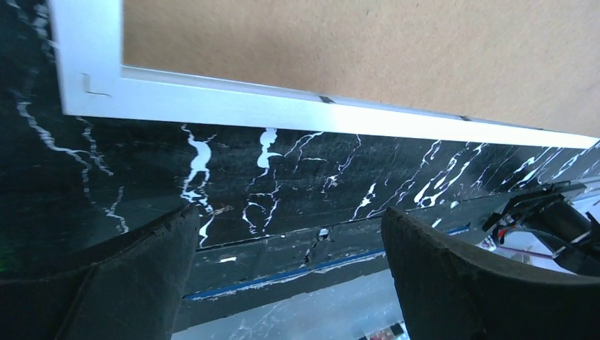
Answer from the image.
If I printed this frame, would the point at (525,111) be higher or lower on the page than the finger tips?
higher

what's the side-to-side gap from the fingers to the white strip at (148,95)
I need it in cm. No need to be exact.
left: 4

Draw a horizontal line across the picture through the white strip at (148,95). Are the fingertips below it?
yes

